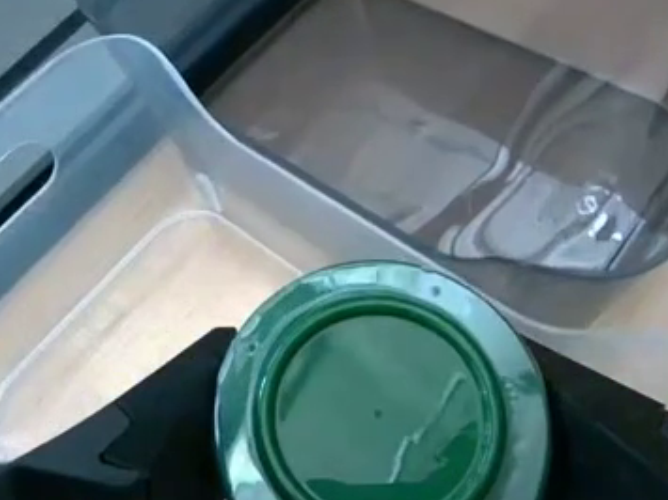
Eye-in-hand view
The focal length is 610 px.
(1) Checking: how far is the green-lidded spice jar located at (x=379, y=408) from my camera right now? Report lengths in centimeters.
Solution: 7.9 centimeters
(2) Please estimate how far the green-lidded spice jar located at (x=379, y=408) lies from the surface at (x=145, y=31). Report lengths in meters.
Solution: 0.189 meters
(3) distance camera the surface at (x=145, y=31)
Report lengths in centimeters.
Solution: 22.0 centimeters
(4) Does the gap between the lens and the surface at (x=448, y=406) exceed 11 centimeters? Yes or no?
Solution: no
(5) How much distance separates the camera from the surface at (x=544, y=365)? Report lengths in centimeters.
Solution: 9.0 centimeters
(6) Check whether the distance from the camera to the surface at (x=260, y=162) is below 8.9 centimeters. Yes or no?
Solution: no
